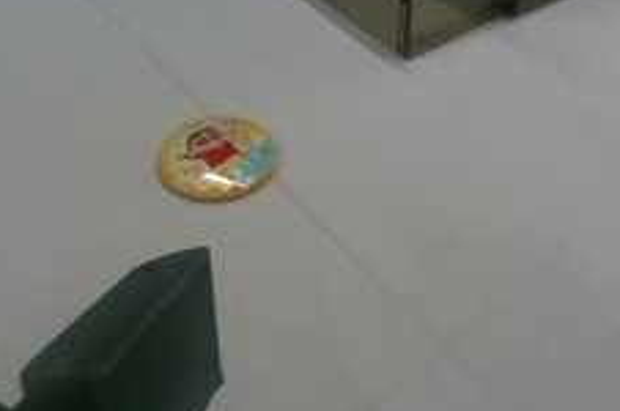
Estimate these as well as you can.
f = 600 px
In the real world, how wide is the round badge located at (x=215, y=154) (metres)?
0.04 metres

